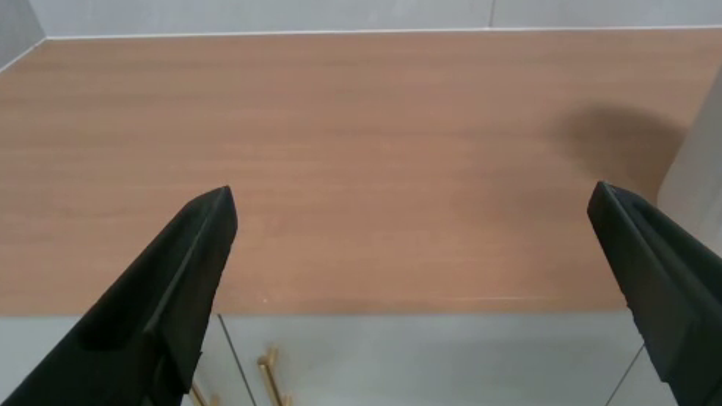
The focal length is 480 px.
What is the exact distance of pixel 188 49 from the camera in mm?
788

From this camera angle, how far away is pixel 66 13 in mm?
812

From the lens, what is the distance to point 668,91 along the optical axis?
633 millimetres

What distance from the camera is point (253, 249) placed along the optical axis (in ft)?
1.379

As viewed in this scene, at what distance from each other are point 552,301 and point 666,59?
567 millimetres

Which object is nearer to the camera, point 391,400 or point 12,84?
point 391,400

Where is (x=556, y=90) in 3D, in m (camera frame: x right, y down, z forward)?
(0.269, -0.154, 0.644)

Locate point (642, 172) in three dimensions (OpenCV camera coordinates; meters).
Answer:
(0.299, -0.033, 0.491)

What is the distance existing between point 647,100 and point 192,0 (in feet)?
2.305

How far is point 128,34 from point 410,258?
2.285 ft

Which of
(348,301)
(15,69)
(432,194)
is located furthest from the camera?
(15,69)

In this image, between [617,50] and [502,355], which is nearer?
[502,355]

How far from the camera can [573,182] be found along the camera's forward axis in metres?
0.482

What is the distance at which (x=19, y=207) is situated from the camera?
48.2cm

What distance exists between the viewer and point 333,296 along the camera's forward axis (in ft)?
1.230

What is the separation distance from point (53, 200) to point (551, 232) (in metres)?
0.487

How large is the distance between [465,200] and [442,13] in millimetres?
468

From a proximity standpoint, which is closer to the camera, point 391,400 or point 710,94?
point 710,94

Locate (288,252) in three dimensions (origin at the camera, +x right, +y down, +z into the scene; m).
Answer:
(-0.062, 0.043, 0.416)

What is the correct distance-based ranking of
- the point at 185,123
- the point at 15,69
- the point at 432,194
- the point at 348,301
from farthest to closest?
the point at 15,69 → the point at 185,123 → the point at 432,194 → the point at 348,301

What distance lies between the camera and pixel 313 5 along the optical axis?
2.620ft

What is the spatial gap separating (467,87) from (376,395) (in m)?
0.416

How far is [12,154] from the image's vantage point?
0.559 meters
